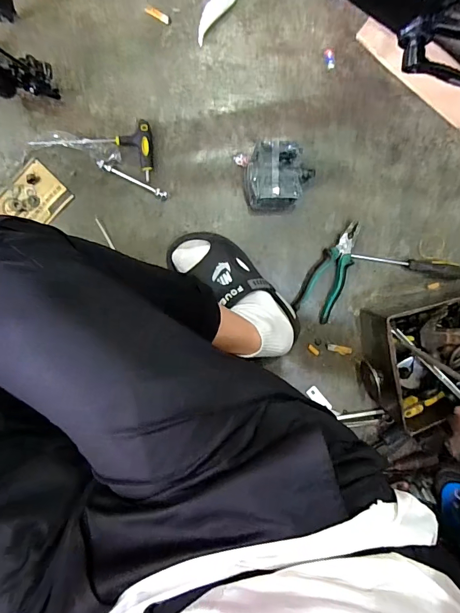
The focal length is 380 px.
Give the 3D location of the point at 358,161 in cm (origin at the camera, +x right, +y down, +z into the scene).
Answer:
(23.4, -26.5, 70.3)

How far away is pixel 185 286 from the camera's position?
0.496 m

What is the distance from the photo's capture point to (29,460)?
39.9cm

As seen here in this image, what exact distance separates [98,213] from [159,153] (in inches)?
5.96

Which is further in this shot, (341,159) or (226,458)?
(341,159)

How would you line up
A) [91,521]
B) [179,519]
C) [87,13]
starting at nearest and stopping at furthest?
[179,519]
[91,521]
[87,13]

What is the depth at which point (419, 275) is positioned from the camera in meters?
0.721

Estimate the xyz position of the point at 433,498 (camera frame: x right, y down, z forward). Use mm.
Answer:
(409, 386, 774)

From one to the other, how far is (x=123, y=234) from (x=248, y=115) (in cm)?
30.7

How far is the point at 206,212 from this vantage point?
697mm

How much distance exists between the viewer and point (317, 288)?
727 mm

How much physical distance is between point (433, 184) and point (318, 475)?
63.0cm

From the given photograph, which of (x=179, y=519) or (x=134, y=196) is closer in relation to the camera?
(x=179, y=519)

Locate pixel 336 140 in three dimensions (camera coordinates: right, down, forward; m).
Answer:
(0.191, -0.299, 0.692)

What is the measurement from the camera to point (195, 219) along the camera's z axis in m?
0.697

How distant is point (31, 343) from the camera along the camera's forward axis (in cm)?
32.4

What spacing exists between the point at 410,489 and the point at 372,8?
2.633ft

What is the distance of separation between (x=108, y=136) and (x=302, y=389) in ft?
1.922

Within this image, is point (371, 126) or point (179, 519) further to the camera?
point (371, 126)

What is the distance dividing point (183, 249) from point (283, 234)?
7.49 inches

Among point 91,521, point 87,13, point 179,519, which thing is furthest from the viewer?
point 87,13

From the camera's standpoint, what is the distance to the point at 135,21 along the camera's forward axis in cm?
65.0

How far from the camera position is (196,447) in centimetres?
30.5
